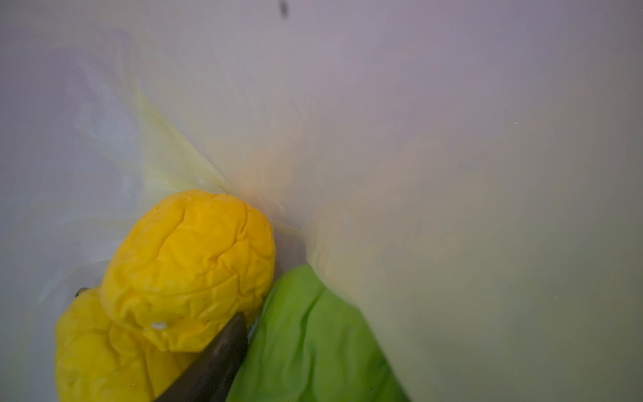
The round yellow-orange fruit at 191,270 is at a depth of 8.5 cm.
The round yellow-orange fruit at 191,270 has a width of 6.2 cm.
